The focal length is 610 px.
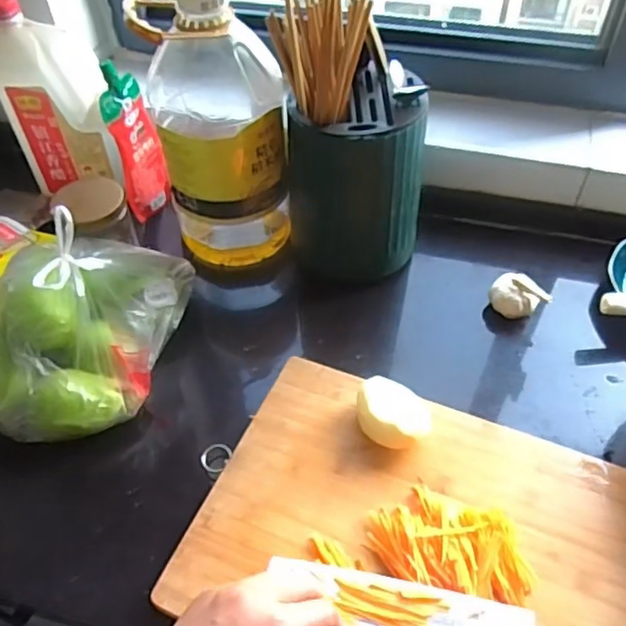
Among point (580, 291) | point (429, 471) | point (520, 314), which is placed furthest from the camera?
point (580, 291)

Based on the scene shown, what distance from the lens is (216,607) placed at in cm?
36.0

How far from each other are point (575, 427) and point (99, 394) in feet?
1.54

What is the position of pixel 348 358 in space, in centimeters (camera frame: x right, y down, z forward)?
(3.9, 5.0, 68.0)

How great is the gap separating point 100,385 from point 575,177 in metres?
0.60

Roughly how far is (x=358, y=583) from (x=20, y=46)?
67.5cm

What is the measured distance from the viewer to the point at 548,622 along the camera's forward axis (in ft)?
1.59

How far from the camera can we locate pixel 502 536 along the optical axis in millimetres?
506

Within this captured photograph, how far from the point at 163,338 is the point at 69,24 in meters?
0.47

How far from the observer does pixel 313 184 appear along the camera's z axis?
0.66 meters

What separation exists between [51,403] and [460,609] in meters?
0.39

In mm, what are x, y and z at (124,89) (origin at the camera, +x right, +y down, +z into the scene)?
(-226, -268, 735)

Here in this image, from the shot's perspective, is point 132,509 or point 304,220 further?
point 304,220

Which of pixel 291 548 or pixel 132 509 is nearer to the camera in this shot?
pixel 291 548

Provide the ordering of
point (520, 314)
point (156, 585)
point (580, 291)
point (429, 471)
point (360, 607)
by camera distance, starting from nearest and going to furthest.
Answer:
point (360, 607) → point (156, 585) → point (429, 471) → point (520, 314) → point (580, 291)

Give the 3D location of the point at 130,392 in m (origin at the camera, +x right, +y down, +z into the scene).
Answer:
(-0.180, 0.079, 0.604)

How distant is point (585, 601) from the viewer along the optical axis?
49.1cm

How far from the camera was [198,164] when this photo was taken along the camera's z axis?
652 millimetres

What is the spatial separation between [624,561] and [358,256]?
0.39 m

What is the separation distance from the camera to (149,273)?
663 millimetres

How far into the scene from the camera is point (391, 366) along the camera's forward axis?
26.53 inches

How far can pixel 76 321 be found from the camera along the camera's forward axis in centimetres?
57.5

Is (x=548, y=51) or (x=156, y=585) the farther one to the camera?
(x=548, y=51)
